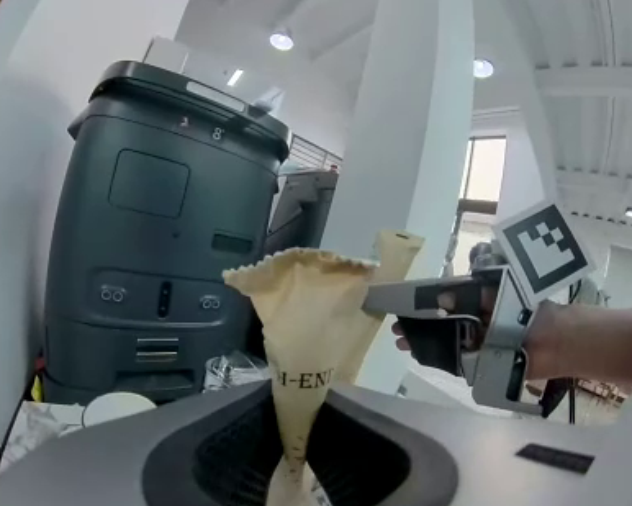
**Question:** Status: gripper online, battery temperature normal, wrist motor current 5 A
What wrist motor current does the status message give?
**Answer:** The wrist motor current is 5 A.

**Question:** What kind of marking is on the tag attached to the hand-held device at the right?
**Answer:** It has a blocky black-and-white square pattern.

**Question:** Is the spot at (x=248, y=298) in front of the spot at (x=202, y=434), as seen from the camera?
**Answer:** no

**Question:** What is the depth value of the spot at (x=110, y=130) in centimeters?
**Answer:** 38

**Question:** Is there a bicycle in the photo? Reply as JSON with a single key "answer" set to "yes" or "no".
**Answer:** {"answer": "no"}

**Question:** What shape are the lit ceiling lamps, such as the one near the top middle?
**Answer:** Round

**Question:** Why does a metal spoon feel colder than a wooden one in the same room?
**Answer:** Metal conducts heat away from your hand faster than wood does.

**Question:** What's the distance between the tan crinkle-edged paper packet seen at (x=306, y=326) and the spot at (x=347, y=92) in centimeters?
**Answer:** 704

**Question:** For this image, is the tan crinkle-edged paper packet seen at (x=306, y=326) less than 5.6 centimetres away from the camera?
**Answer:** no

